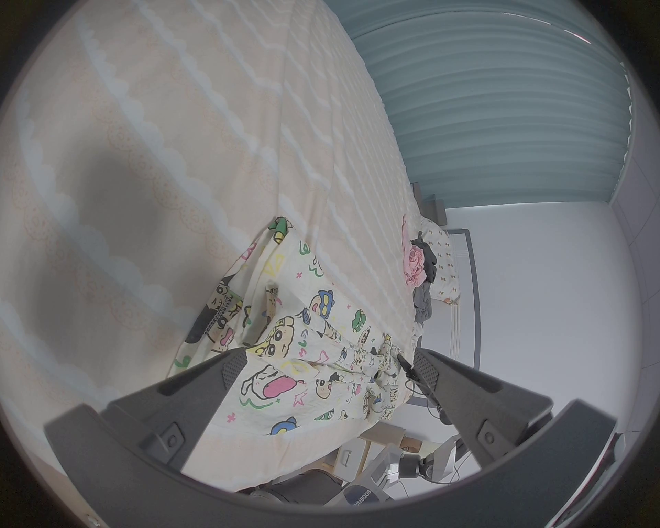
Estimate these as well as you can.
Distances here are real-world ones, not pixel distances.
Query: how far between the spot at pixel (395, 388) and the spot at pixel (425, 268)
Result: 667 mm
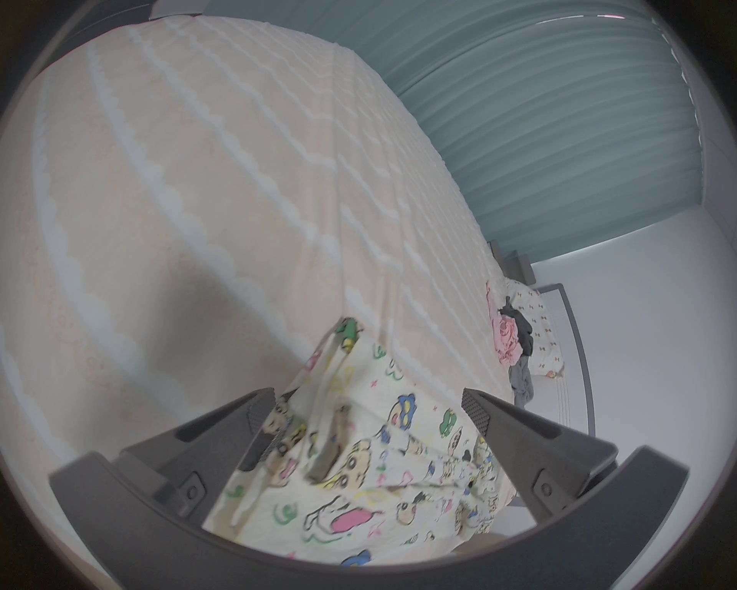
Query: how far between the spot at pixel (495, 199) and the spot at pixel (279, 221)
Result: 1558 mm
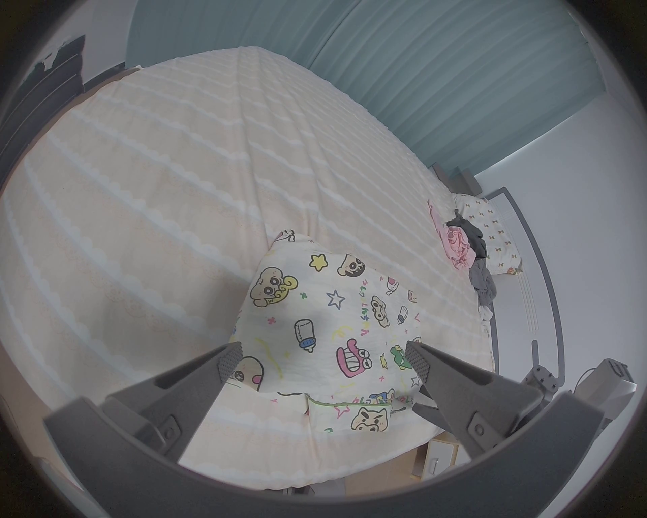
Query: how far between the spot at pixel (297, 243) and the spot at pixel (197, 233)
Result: 125 mm
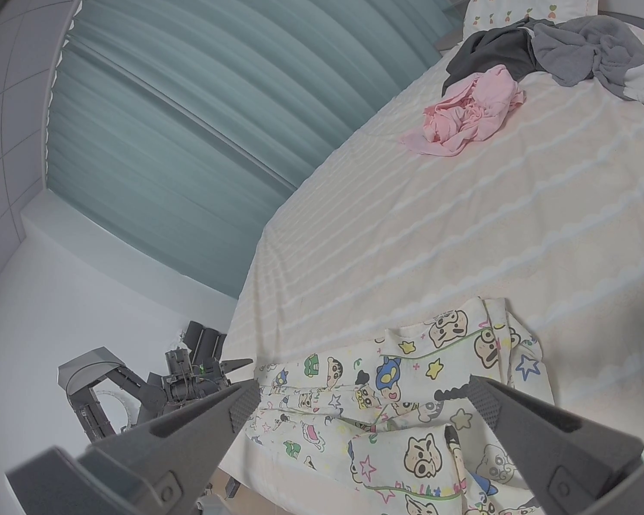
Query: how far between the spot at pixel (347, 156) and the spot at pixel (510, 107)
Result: 725 mm
